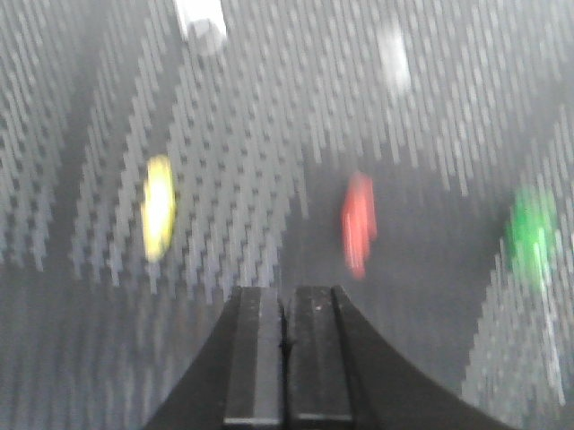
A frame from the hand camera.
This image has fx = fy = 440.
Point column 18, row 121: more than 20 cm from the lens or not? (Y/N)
Y
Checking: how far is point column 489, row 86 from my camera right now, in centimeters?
39.0 cm
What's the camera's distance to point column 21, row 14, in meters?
0.359 m
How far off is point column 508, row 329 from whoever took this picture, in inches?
16.8 in
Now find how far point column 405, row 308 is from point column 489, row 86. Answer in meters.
0.213 m
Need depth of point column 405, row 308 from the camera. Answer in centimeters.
41.6 cm
